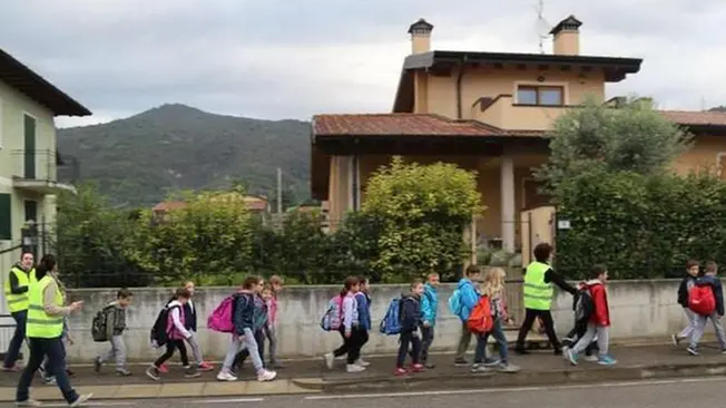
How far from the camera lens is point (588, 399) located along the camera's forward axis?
989 centimetres

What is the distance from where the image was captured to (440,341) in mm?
14050

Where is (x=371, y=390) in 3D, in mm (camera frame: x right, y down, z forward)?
(115, 2529, 11151)

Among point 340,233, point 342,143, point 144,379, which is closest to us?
point 144,379

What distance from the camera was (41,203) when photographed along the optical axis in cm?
2980

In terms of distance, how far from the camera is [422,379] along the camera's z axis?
11.3 m

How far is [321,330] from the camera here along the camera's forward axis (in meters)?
13.8

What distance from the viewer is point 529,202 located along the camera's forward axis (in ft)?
80.1

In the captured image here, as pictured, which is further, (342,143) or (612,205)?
(342,143)

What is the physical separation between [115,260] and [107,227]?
0.61 m

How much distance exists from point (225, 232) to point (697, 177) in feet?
29.7

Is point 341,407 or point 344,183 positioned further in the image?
point 344,183

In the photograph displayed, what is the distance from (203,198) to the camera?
48.5 feet

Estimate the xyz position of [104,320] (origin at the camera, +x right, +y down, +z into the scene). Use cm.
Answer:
(-383, 172, 1230)

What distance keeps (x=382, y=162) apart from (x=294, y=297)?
30.2 feet

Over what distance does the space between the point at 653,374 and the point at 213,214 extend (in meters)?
7.74

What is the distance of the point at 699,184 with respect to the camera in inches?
610

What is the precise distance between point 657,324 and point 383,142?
28.8 ft

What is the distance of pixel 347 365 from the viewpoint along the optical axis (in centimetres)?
1214

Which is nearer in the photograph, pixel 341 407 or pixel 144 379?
pixel 341 407

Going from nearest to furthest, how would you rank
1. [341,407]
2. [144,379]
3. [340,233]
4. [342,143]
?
[341,407]
[144,379]
[340,233]
[342,143]

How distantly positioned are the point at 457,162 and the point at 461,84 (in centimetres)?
416

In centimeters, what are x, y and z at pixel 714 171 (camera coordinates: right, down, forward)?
(971, -91, 2237)
